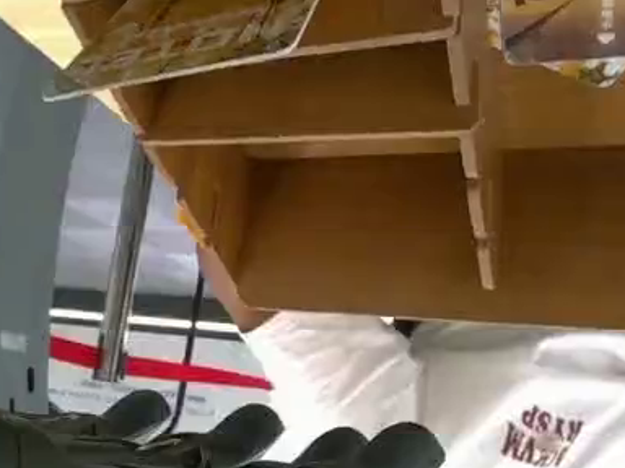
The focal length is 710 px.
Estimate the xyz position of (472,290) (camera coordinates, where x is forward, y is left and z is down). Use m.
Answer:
(0.230, -0.050, 0.018)

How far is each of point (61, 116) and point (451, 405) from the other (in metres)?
1.065

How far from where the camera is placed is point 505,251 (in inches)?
9.08

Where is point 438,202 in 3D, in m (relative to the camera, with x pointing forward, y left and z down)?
(0.243, -0.041, -0.010)

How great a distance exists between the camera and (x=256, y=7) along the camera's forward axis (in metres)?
0.136

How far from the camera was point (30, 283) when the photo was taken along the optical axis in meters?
1.274

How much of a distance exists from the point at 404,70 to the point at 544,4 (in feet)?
0.133

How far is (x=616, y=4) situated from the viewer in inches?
7.43

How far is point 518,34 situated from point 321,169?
0.087 metres

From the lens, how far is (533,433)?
677 mm

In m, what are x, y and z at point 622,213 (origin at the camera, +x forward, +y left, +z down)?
(0.223, -0.091, -0.005)

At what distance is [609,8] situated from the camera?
190mm

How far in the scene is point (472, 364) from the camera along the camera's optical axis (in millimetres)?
685

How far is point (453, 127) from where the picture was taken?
0.174m

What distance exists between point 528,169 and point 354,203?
2.27 inches

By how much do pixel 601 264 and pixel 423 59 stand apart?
0.086 m

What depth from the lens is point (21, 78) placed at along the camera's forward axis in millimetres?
1325

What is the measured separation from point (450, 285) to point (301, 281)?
52 millimetres
